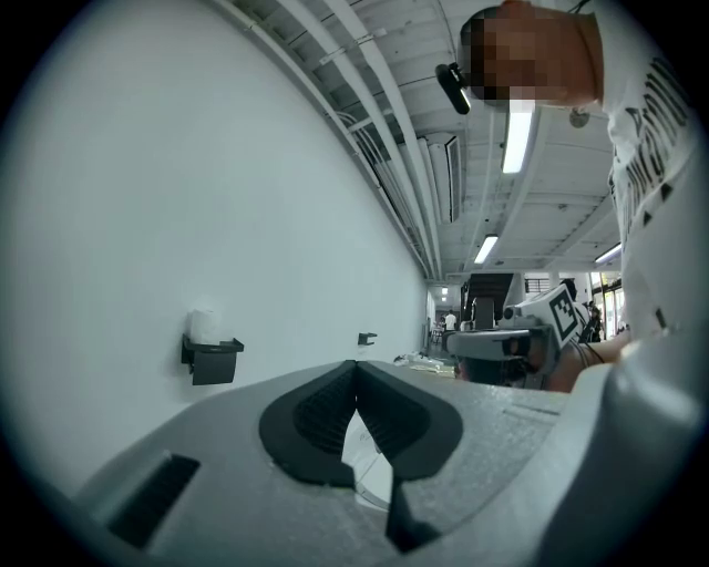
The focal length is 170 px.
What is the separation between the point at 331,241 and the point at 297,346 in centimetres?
64.9

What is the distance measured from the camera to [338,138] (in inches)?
42.33

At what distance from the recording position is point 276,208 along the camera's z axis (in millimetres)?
684

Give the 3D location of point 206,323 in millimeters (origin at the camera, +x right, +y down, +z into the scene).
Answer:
(-427, 122, 382)

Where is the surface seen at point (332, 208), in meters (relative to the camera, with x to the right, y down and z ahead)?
(-0.145, -0.484, 1.049)

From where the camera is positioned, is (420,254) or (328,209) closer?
(328,209)

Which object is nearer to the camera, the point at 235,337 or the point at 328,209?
the point at 235,337

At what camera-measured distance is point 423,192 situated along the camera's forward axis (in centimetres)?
155.5

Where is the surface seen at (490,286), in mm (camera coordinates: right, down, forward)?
(3706, 127, 3853)

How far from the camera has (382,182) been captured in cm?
159.8

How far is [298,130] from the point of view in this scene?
0.739 m

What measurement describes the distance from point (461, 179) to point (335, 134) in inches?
55.17

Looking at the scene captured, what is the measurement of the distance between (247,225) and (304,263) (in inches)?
13.25

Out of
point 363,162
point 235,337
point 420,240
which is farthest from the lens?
point 420,240

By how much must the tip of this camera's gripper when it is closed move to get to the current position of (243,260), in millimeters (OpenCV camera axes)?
(-432, -133, 454)

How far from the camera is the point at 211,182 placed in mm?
425

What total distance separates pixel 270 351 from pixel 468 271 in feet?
15.989

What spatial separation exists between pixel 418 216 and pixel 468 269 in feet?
9.888

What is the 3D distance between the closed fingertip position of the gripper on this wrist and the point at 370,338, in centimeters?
149.9

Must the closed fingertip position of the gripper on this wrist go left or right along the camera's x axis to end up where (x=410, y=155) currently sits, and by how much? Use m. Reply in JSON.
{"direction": "right", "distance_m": 0.455}

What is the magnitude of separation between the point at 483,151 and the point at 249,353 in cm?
243.3

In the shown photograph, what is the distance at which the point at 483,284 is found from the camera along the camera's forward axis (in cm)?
393.2

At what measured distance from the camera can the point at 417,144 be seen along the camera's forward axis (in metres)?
1.050

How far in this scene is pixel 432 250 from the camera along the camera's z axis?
2.960 meters

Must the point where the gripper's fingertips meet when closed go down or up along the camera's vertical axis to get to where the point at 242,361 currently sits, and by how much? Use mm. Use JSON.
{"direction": "down", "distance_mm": 253}

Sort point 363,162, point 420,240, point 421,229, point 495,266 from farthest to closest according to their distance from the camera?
point 495,266 → point 420,240 → point 421,229 → point 363,162

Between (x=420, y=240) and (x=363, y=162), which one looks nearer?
(x=363, y=162)
